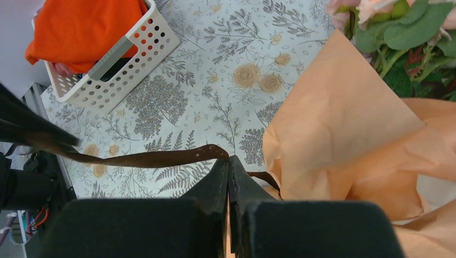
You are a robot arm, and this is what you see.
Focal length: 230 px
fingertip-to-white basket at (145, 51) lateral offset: 136 millimetres to the left
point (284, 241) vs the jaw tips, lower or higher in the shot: lower
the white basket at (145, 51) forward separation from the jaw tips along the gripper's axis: 256 millimetres
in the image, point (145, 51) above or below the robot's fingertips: above
